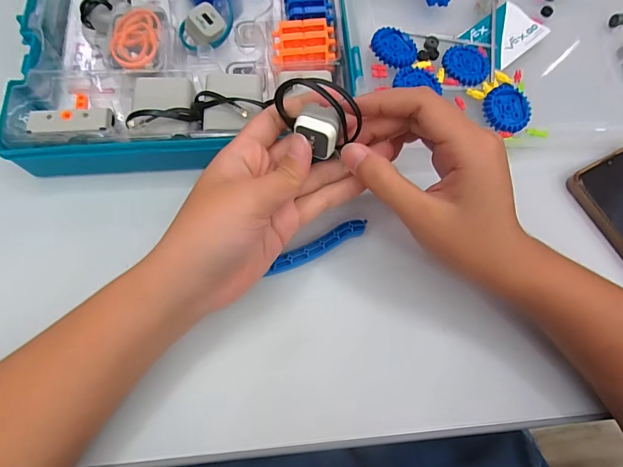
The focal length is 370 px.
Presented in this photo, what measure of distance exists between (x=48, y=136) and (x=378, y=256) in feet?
0.823

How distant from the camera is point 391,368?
27.2 cm

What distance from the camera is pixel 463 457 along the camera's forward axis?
345 millimetres

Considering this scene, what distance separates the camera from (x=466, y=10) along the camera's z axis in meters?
0.341

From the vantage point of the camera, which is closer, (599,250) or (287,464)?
(599,250)

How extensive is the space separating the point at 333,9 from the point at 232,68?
0.098 m

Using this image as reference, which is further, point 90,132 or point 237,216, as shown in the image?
point 90,132

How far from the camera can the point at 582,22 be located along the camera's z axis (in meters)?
0.353

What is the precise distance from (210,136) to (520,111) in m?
0.247

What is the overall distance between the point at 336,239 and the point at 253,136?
3.85 inches

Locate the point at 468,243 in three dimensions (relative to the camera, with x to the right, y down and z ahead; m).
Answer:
(0.085, 0.005, 0.203)

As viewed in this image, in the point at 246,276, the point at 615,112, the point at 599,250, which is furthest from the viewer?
the point at 615,112

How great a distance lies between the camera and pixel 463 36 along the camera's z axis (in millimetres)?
331

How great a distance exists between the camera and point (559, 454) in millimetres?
783

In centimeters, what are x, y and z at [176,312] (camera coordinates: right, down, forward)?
(-7.4, 4.4, 20.4)

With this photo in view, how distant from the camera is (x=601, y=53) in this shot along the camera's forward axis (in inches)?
13.55

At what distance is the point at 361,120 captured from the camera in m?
0.218

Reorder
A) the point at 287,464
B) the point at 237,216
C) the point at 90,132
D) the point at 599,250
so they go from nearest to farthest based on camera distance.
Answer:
the point at 237,216
the point at 90,132
the point at 599,250
the point at 287,464

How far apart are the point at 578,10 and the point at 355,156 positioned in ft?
1.040

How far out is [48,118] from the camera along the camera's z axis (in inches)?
10.31

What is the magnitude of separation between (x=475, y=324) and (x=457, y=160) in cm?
13.0

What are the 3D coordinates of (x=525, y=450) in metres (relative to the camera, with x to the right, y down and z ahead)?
(0.207, 0.210, 0.360)

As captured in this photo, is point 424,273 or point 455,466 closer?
point 424,273
